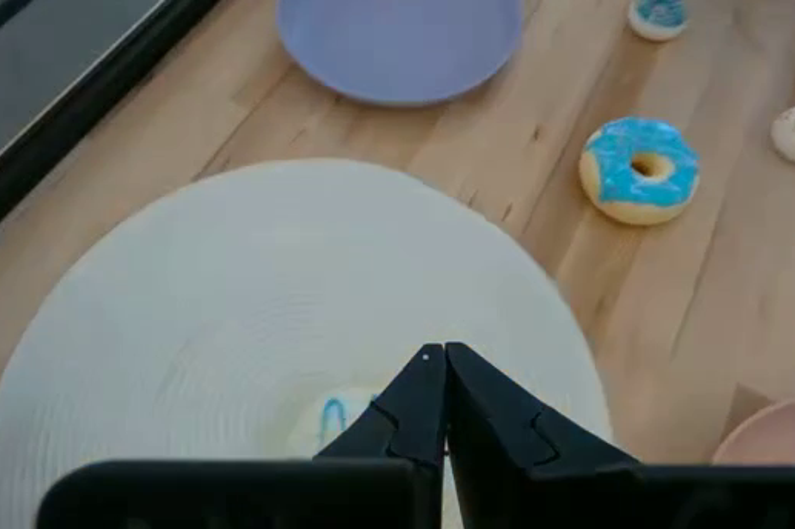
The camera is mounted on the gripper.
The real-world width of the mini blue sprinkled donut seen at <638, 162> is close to 3.1 in.
